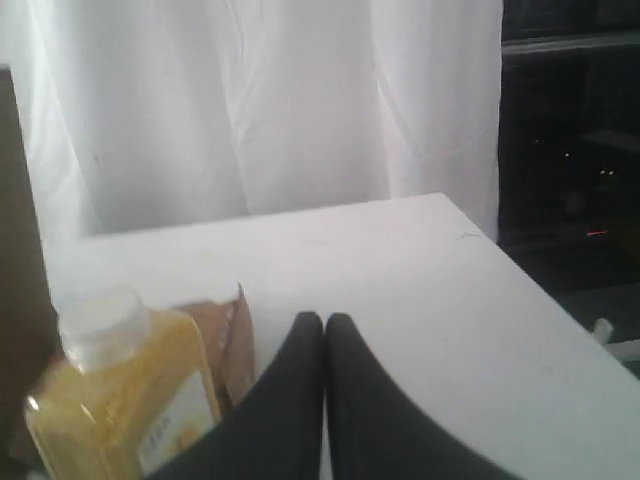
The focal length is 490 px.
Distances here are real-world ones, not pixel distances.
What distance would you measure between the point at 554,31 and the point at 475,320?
859 millimetres

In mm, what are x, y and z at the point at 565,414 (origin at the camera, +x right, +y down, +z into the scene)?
(172, 137, 348)

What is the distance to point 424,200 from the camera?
2.403 ft

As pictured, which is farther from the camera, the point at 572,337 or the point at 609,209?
the point at 609,209

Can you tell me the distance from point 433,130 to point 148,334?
0.662m

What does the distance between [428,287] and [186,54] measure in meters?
0.494

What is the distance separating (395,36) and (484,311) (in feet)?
1.529

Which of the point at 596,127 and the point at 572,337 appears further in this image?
the point at 596,127

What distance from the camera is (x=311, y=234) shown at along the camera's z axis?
0.667m

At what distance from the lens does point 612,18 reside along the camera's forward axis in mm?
1066

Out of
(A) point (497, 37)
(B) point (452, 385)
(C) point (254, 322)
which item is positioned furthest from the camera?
(A) point (497, 37)

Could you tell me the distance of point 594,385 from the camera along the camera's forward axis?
14.47 inches

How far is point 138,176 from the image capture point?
799 millimetres

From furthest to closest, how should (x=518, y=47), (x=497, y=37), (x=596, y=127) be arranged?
(x=596, y=127) → (x=518, y=47) → (x=497, y=37)

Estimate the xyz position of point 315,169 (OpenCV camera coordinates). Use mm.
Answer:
(-6, -82, 829)

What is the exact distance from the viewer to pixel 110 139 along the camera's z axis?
0.775 meters

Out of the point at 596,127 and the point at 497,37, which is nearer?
the point at 497,37

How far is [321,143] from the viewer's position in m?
0.814

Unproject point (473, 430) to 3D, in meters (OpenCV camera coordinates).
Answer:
(0.108, 0.148, 0.348)

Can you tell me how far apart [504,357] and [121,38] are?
652 millimetres

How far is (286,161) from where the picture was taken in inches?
32.16

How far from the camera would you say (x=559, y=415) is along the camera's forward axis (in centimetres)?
34.7

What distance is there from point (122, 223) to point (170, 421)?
2.056 ft
